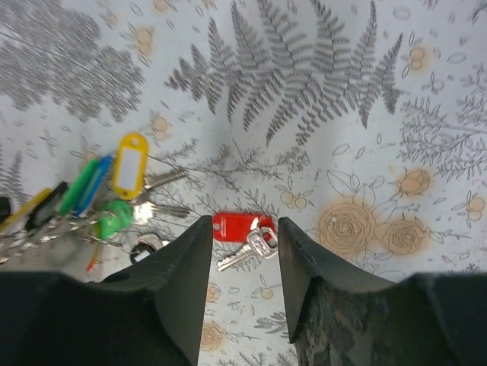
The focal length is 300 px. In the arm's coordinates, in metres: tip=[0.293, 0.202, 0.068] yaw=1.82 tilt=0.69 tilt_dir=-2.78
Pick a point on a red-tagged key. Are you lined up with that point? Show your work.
Red-tagged key: at (232, 226)
Where the gripper would land if lowered vertically: (254, 194)
Gap right in the image ≈ -0.016 m
Gap up in the image ≈ -0.024 m
Image right, in the arm's axes = (cos(yaw), sin(yaw)) = (cos(1.82), sin(1.82)) = (-0.247, 0.969)
Image up, in the arm's axes = (-sin(yaw), cos(yaw)) = (-0.969, -0.247)
Move = gap right * image right + gap up * image up = -0.016 * (-0.247, 0.969) + (-0.024) * (-0.969, -0.247) = (0.027, -0.010) m
Target = tip + move = (0.293, 0.202) + (0.027, -0.010) = (0.320, 0.192) m
Length of the move = sqrt(0.027^2 + (-0.010)^2) = 0.029 m
Lined up (within 0.02 m)? 0.029 >= 0.02, so no
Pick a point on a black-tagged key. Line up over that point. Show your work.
Black-tagged key: at (5, 209)
Where the gripper would land if lowered vertically: (254, 194)
Gap right in the image ≈ -0.201 m
Gap up in the image ≈ -0.015 m
Image right, in the arm's axes = (cos(yaw), sin(yaw)) = (cos(1.82), sin(1.82)) = (-0.247, 0.969)
Image up, in the arm's axes = (-sin(yaw), cos(yaw)) = (-0.969, -0.247)
Move = gap right * image right + gap up * image up = -0.201 * (-0.247, 0.969) + (-0.015) * (-0.969, -0.247) = (0.064, -0.191) m
Target = tip + move = (0.293, 0.202) + (0.064, -0.191) = (0.357, 0.011) m
Length of the move = sqrt(0.064^2 + (-0.191)^2) = 0.201 m
Lined up before the move (within 0.02 m)? 0.201 >= 0.02, so no
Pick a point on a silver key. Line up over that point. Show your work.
Silver key: at (246, 251)
Where the gripper would land if lowered vertically: (254, 194)
Gap right in the image ≈ -0.007 m
Gap up in the image ≈ -0.044 m
Image right, in the arm's axes = (cos(yaw), sin(yaw)) = (cos(1.82), sin(1.82)) = (-0.247, 0.969)
Image up, in the arm's axes = (-sin(yaw), cos(yaw)) = (-0.969, -0.247)
Move = gap right * image right + gap up * image up = -0.007 * (-0.247, 0.969) + (-0.044) * (-0.969, -0.247) = (0.044, 0.004) m
Target = tip + move = (0.293, 0.202) + (0.044, 0.004) = (0.337, 0.206) m
Length of the move = sqrt(0.044^2 + 0.004^2) = 0.044 m
Lined up before the move (within 0.02 m)? 0.044 >= 0.02, so no
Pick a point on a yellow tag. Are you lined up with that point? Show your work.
Yellow tag: at (132, 152)
Where the gripper would land if lowered vertically: (254, 194)
Gap right in the image ≈ -0.089 m
Gap up in the image ≈ 0.030 m
Image right, in the arm's axes = (cos(yaw), sin(yaw)) = (cos(1.82), sin(1.82)) = (-0.247, 0.969)
Image up, in the arm's axes = (-sin(yaw), cos(yaw)) = (-0.969, -0.247)
Move = gap right * image right + gap up * image up = -0.089 * (-0.247, 0.969) + 0.030 * (-0.969, -0.247) = (-0.007, -0.094) m
Target = tip + move = (0.293, 0.202) + (-0.007, -0.094) = (0.286, 0.108) m
Length of the move = sqrt((-0.007)^2 + (-0.094)^2) = 0.094 m
Lined up (within 0.02 m)? 0.094 >= 0.02, so no
